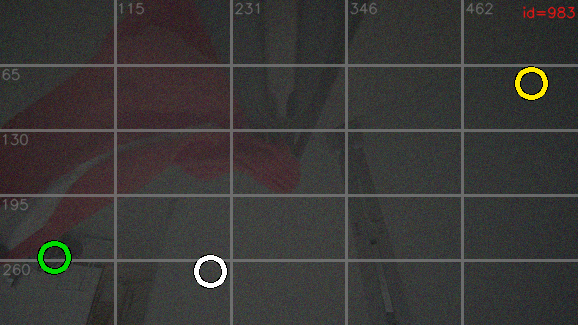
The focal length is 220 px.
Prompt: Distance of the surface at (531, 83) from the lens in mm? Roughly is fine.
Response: 486 mm

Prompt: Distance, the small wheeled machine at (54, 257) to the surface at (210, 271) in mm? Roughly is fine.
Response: 2238 mm

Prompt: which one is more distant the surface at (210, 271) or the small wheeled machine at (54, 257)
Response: The small wheeled machine at (54, 257)

